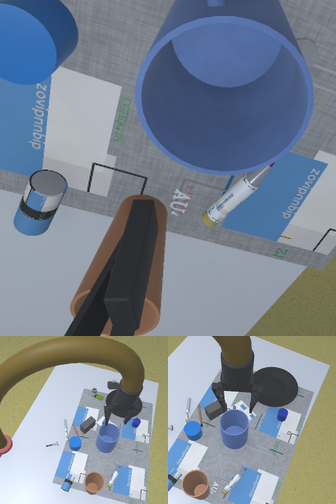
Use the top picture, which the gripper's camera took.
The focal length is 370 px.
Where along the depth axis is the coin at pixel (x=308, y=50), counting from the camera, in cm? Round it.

~26 cm

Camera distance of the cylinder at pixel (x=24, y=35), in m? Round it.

~0.25 m

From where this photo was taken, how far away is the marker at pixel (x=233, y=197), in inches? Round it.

~14 in

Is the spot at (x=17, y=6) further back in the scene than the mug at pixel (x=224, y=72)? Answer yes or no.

No

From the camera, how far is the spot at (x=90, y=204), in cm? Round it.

~40 cm

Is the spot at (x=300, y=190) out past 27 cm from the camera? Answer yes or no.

Yes

